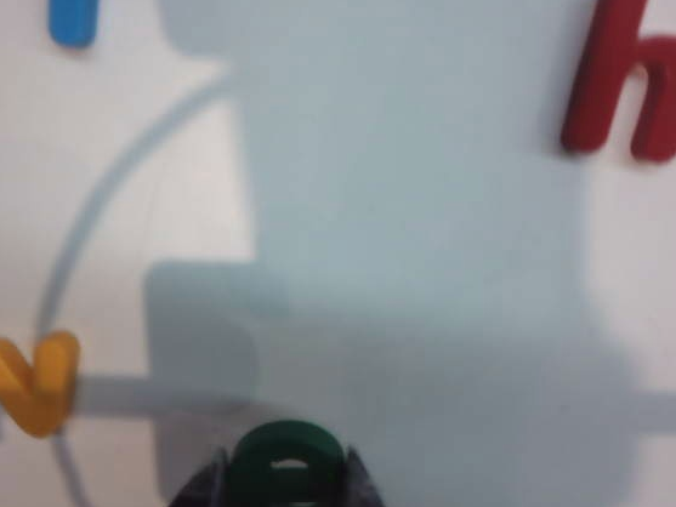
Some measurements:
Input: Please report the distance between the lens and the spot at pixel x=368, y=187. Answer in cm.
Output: approximately 11.4 cm
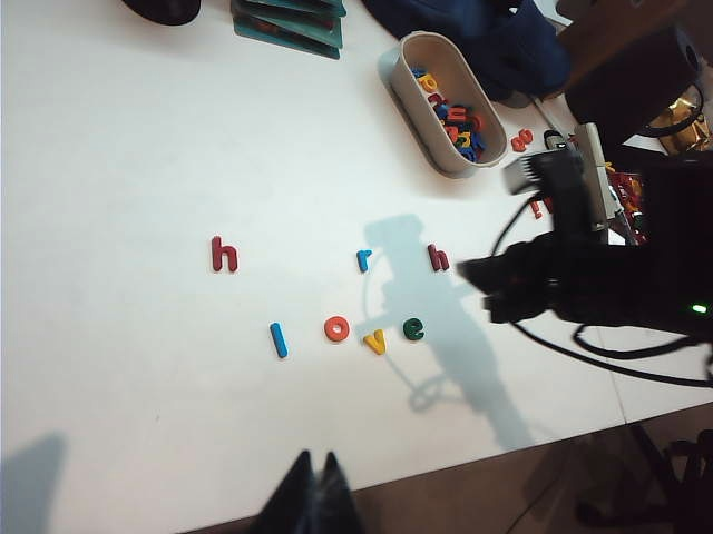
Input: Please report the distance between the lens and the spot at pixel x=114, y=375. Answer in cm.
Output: approximately 38.1 cm
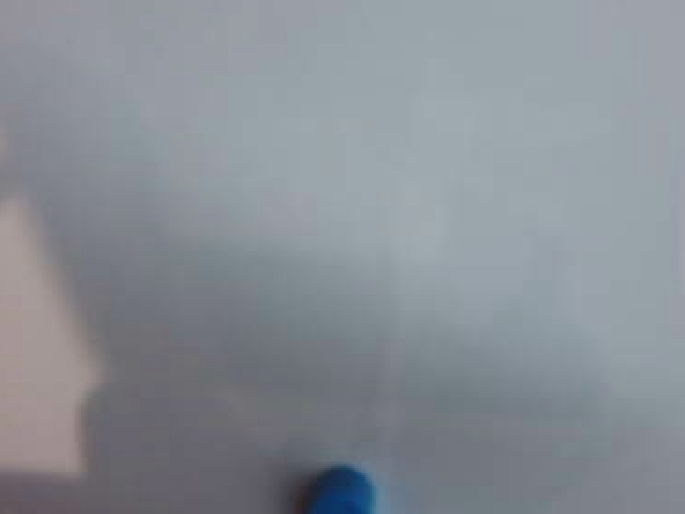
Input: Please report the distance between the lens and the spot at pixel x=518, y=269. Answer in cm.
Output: approximately 8.0 cm
